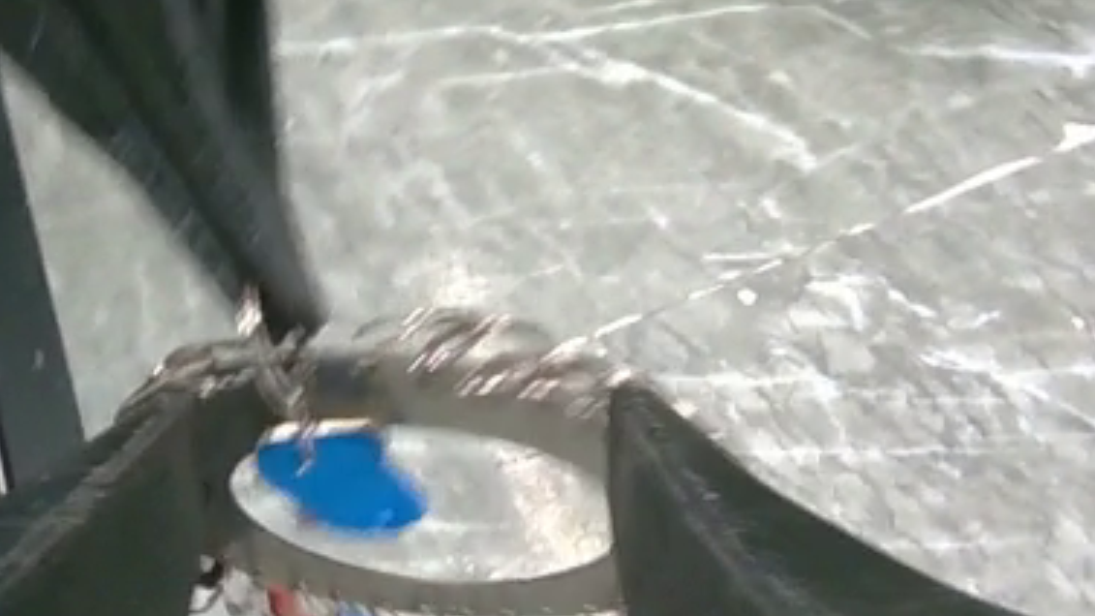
the blue tag at (341, 477) how wide
No need to be exact. -> Approximately 0.03 metres.
Along the viewing direction, how far away is the blue tag at (341, 477)? No need to be exact. -> Approximately 0.21 metres.
